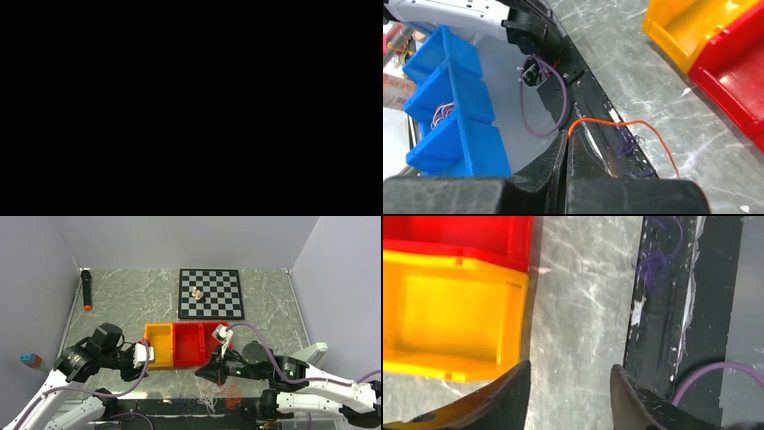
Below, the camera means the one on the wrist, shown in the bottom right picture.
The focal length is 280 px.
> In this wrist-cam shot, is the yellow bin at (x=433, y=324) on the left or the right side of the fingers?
Left.
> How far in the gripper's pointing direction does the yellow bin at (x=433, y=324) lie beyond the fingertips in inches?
6.0 in.
